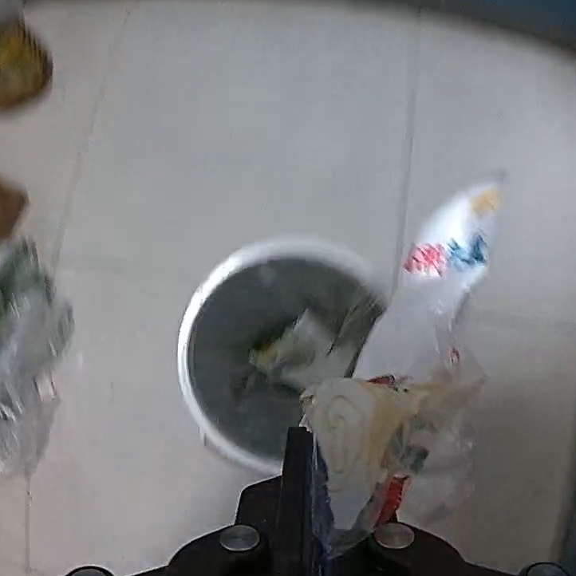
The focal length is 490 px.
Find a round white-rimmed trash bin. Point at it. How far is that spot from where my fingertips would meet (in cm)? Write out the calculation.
Where the fingertips would meet: pixel (307, 436), depth ~ 13.1 cm
Round white-rimmed trash bin: pixel (250, 300), depth ~ 57.3 cm
Forward = object depth - fingertip depth = 57.3 - 13.1 = 44.2 cm
Right of the fingertips ~ -6.8 cm
Down from the fingertips ~ -4.5 cm
Total distance = sqrt(forward**2 + right**2 + down**2) = sqrt(44.2**2 + (-6.8)**2 + (-4.5)**2) = 44.9 cm
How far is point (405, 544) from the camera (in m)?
0.077
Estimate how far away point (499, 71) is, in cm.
81.5
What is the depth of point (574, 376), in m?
0.752
